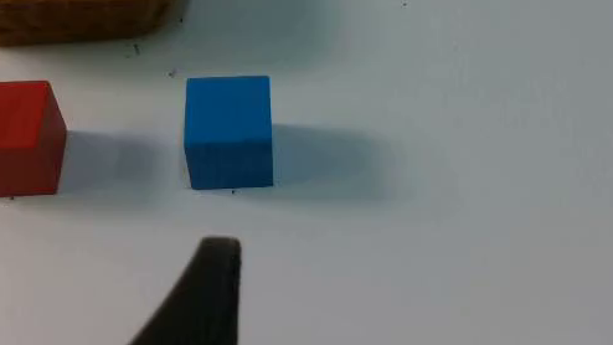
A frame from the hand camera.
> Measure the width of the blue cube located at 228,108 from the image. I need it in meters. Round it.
Approximately 0.05 meters.
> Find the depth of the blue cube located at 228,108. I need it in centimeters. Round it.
Approximately 44 centimeters.
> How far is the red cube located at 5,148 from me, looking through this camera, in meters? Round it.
Approximately 0.43 meters.
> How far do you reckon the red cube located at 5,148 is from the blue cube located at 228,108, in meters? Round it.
Approximately 0.13 meters.
